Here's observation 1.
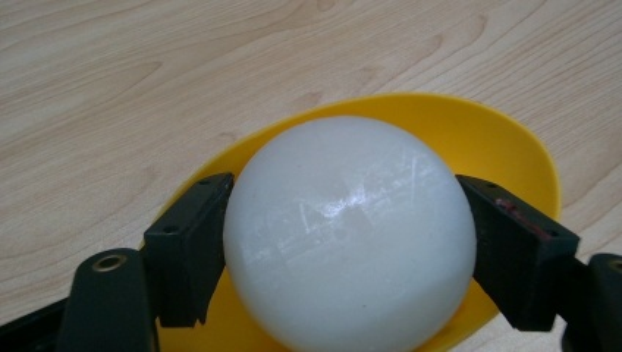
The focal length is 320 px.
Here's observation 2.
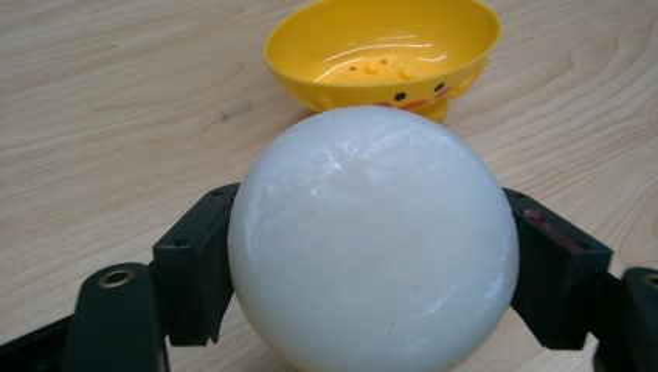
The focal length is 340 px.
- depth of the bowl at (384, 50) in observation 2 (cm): 20.3
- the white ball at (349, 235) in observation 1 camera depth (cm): 6.7
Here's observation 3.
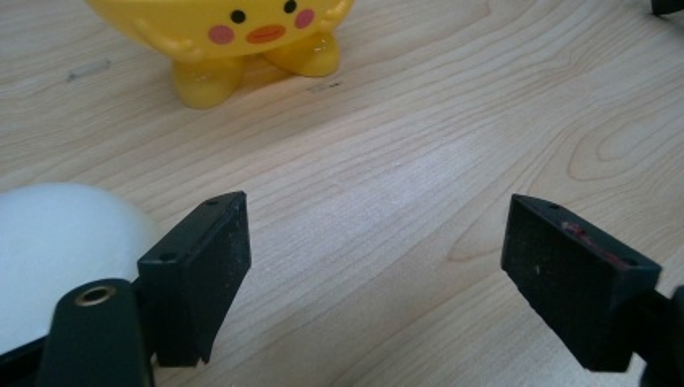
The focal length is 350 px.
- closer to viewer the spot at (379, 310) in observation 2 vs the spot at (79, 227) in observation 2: spot at (379, 310) in observation 2
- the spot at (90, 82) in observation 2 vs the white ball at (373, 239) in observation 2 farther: spot at (90, 82) in observation 2
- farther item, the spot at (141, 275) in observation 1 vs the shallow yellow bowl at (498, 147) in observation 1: shallow yellow bowl at (498, 147) in observation 1
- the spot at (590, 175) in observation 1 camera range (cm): 15.5
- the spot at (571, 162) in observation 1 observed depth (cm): 15.8
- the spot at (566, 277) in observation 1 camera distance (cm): 6.7
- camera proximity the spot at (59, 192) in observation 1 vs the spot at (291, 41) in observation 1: spot at (59, 192) in observation 1
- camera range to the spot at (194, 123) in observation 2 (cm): 20.7
